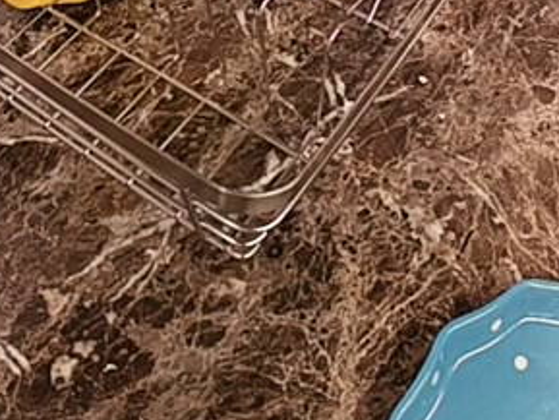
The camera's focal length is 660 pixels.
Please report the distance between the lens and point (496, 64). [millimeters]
From where the picture was taken, point (496, 64) is about 415 millimeters away.
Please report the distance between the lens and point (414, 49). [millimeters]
From where the picture was taken, point (414, 49) is about 414 millimeters away.
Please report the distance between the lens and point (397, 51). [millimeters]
From where the picture was taken, point (397, 51) is about 392 millimeters away.
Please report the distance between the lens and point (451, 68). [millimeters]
From where the picture was taken, point (451, 68) is about 410 millimeters away.
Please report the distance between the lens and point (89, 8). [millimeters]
From where the picture was taken, point (89, 8) is about 408 millimeters away.
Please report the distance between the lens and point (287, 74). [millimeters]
From where the picture was taken, point (287, 74) is about 394 millimeters away.
